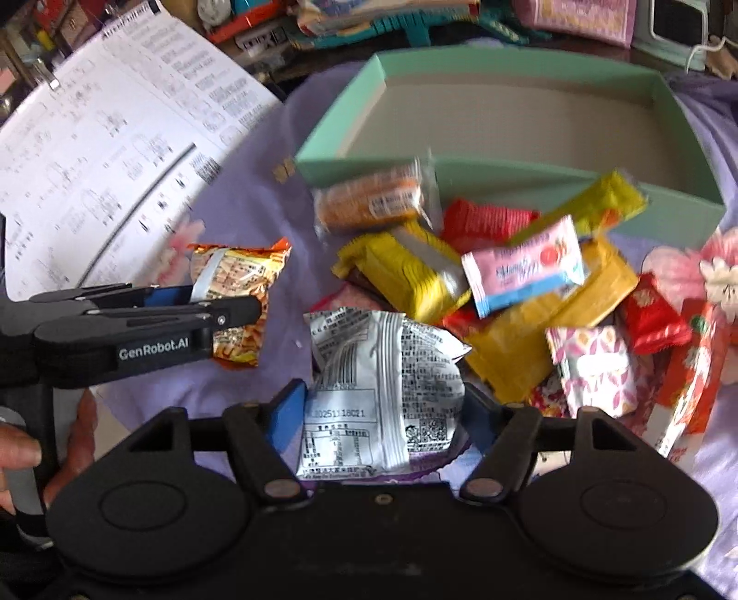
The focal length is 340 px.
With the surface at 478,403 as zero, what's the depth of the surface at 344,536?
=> -6.5 cm.
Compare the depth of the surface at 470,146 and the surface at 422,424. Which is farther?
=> The surface at 470,146.
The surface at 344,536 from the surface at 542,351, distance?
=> 17.1 cm.
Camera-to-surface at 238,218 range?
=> 37.1 cm.
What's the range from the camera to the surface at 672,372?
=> 15.0 cm.
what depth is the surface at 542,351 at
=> 18.3 cm.
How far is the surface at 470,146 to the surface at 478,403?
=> 28.8 cm.
